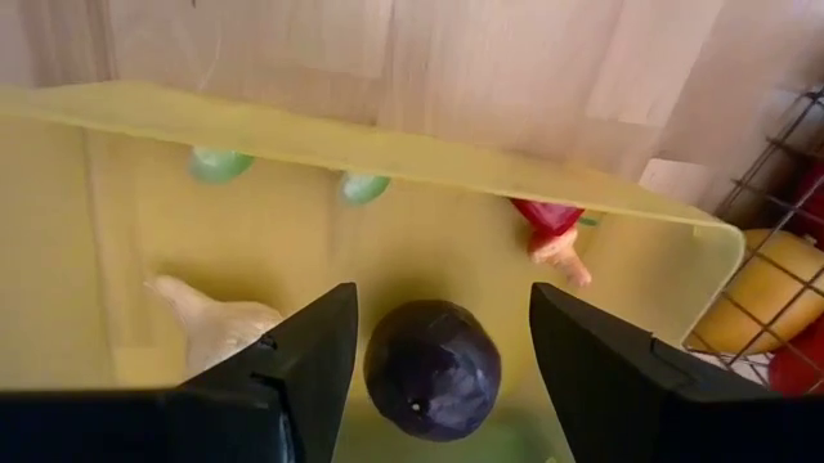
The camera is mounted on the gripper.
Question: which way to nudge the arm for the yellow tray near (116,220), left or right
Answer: Left.

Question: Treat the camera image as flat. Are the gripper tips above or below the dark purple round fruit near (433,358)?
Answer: Above.

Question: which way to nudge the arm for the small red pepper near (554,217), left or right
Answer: Right.

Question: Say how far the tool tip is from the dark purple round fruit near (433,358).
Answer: 10.6 cm.

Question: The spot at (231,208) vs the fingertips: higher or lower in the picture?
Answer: Higher.

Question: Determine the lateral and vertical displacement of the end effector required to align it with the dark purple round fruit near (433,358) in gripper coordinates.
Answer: 0.1 cm to the left, 7.4 cm down.

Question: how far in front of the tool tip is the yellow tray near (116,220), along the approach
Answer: 7.3 cm.

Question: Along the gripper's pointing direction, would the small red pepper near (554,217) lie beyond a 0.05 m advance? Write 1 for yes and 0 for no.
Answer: 1

